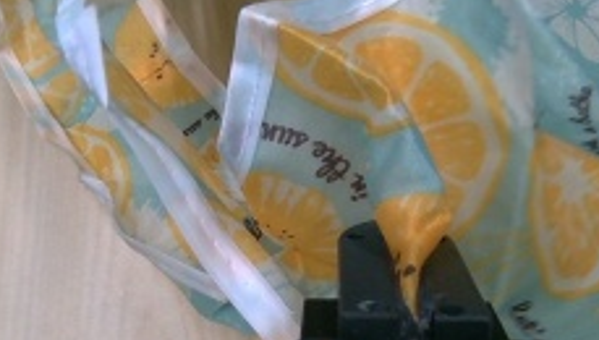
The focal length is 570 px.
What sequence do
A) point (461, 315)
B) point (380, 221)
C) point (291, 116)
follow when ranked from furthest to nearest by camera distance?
point (291, 116), point (380, 221), point (461, 315)

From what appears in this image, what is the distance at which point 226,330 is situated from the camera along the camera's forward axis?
0.591ft

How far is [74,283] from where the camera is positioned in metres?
0.192

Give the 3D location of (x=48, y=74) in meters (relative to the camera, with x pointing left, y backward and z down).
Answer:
(0.074, -0.177, -0.028)

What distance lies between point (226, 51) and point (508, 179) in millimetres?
144

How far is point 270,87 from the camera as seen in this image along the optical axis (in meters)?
0.127

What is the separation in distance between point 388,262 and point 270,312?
0.099ft

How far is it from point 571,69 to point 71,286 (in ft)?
0.641

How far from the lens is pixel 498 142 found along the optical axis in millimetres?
137

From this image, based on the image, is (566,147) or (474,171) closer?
(474,171)

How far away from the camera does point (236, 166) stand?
5.34 inches

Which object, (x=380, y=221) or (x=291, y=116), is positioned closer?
(x=380, y=221)

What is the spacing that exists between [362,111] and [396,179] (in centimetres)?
1.8

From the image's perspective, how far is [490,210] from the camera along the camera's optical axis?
136mm

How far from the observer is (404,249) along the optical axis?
9.1 centimetres

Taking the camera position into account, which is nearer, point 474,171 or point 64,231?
point 474,171

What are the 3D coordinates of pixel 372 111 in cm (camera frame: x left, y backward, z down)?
(-1.5, -11.5, -1.2)

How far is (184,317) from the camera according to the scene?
183mm

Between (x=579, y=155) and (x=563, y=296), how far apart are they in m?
0.051

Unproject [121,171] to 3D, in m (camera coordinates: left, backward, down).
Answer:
(0.046, -0.152, 0.001)

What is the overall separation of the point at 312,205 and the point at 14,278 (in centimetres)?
12.2

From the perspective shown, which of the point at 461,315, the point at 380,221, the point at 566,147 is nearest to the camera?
the point at 461,315

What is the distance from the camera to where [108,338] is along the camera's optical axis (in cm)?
18.1
